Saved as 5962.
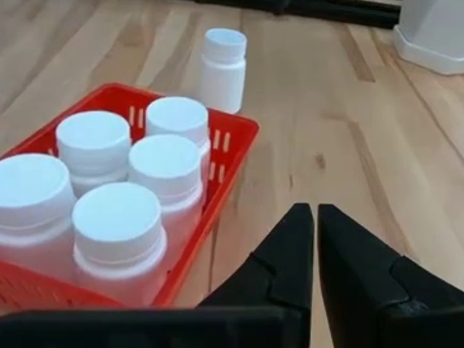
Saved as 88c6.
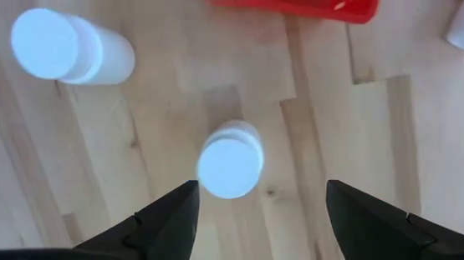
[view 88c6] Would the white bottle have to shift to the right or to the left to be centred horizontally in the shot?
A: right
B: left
A: right

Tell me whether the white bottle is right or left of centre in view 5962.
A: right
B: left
B: left

